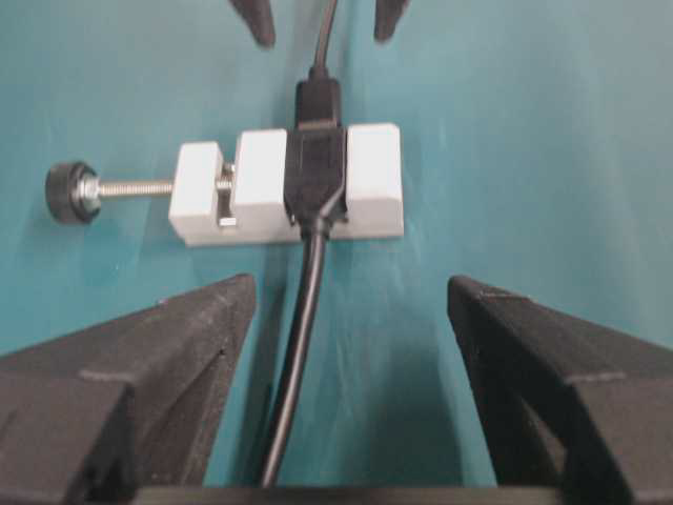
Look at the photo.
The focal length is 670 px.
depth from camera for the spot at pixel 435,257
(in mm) 192 mm
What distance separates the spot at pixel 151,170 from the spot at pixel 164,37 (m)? 0.062 m
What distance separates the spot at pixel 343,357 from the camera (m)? 0.181 m
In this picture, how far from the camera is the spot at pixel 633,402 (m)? 0.090 m
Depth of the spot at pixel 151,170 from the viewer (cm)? 21.9 cm
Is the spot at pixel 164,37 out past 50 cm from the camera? no
